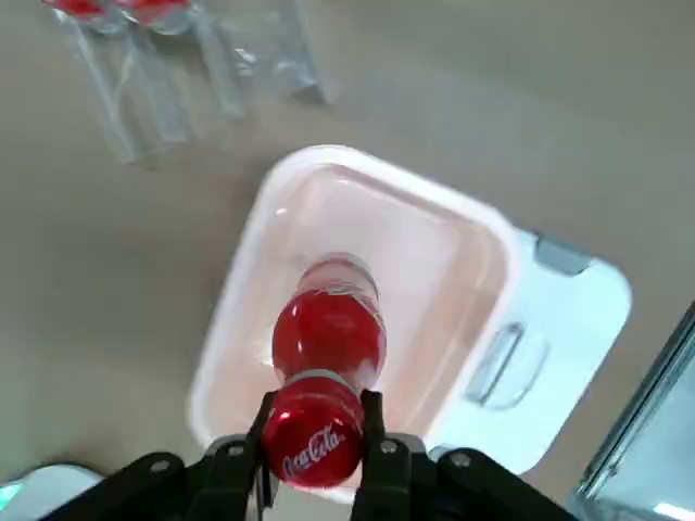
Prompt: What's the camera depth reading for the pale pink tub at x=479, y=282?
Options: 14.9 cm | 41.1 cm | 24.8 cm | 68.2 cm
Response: 41.1 cm

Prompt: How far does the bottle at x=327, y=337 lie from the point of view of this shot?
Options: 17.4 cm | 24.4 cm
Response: 17.4 cm

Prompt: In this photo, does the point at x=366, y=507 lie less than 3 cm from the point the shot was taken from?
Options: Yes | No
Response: No

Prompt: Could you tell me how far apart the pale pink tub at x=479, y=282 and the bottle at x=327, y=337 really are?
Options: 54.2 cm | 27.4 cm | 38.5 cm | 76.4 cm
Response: 27.4 cm

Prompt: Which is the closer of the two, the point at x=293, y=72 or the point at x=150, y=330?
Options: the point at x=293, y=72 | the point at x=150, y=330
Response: the point at x=293, y=72

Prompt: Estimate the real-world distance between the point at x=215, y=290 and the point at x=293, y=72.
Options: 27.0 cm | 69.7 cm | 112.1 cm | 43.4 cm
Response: 27.0 cm

